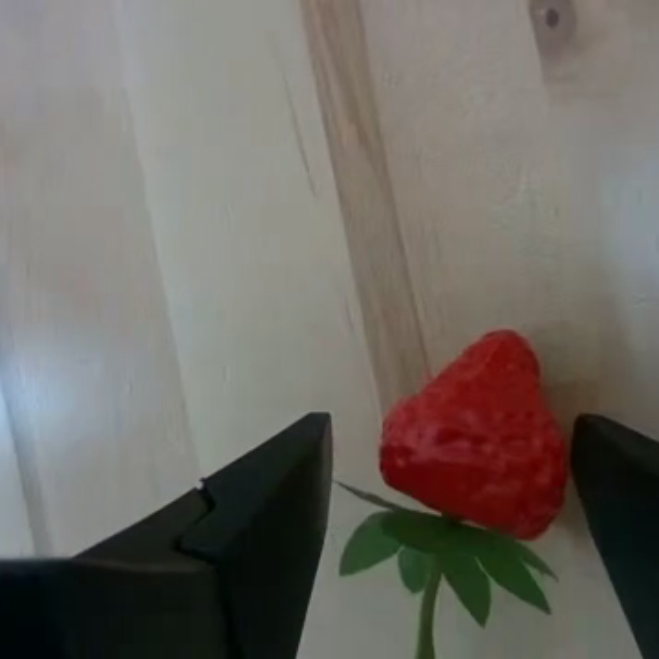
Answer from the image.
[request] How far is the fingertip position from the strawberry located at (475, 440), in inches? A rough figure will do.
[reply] 1 in
